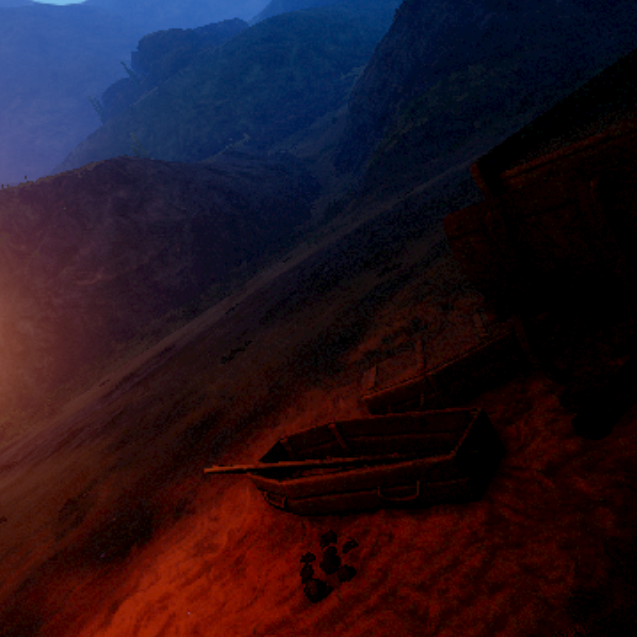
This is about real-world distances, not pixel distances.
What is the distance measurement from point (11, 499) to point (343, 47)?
62751 mm

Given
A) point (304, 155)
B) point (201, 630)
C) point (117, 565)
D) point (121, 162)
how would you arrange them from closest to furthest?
point (201, 630)
point (117, 565)
point (121, 162)
point (304, 155)

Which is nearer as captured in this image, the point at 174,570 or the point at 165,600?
the point at 165,600

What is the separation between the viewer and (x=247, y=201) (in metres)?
34.5

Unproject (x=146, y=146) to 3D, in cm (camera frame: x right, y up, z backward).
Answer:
(-1882, 1843, -6449)

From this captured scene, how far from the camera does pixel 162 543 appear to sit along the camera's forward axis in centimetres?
506

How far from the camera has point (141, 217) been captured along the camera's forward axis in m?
31.9

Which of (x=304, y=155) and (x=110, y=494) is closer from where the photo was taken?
(x=110, y=494)

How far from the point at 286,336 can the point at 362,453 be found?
604 centimetres

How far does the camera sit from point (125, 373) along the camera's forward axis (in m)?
19.7

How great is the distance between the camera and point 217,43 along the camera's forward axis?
73.4 m

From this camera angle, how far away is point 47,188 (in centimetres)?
3504

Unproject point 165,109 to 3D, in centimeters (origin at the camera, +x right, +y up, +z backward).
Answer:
(-1663, 2239, -6472)

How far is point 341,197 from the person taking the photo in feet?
107

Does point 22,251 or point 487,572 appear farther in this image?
point 22,251

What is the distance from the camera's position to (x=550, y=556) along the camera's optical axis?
2.53 metres

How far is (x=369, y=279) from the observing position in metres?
10.7

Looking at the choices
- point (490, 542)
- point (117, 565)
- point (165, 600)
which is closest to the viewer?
point (490, 542)

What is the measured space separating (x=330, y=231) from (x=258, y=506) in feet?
66.8

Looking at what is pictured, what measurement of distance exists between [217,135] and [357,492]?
61683 mm

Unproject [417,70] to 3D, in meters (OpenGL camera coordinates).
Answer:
(5.16, 12.69, -31.10)

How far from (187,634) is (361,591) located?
1.33 m

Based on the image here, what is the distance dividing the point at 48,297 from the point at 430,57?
23.0 metres
